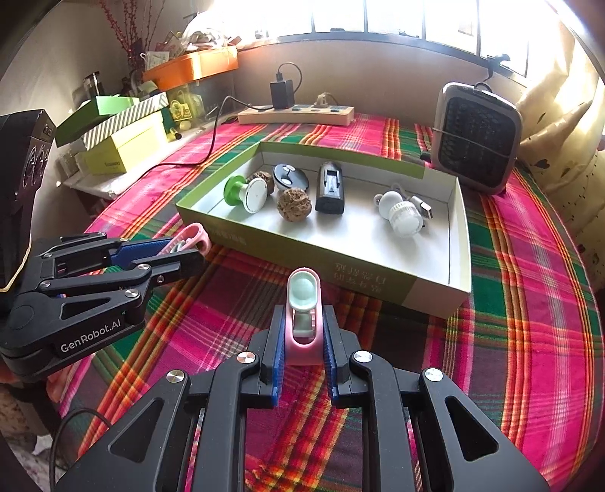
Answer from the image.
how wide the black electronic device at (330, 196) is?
1.0 in

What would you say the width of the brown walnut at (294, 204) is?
1.1 in

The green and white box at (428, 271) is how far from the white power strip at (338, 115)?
14.1 in

